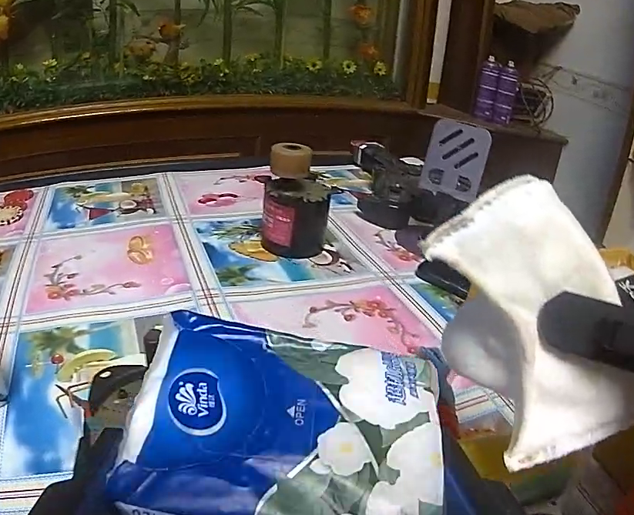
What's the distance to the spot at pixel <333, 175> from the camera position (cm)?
Close to 62.7cm.
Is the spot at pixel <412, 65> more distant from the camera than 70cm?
Yes.
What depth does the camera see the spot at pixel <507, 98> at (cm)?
Around 142.8cm.
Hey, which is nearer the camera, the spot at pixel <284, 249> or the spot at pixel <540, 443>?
It looks like the spot at pixel <540, 443> is nearer.
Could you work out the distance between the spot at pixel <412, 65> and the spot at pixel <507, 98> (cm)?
Just about 33.2cm.
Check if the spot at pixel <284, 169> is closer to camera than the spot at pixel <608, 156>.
Yes.
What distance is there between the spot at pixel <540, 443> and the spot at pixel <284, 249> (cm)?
Around 29.7cm.
